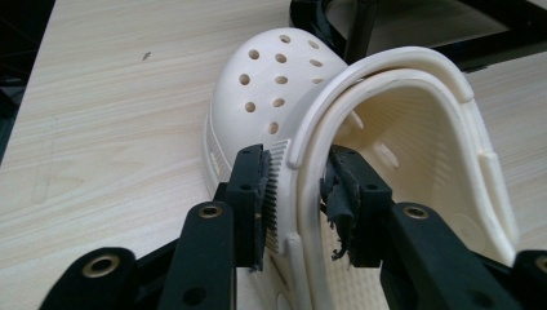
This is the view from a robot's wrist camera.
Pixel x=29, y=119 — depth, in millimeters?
roughly 237 mm
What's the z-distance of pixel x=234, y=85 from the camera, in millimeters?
roughly 164 mm
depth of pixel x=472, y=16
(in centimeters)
roughly 32.5 cm
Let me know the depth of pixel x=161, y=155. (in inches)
roughly 8.2 in
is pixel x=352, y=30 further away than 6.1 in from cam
yes
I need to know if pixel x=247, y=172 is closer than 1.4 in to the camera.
no
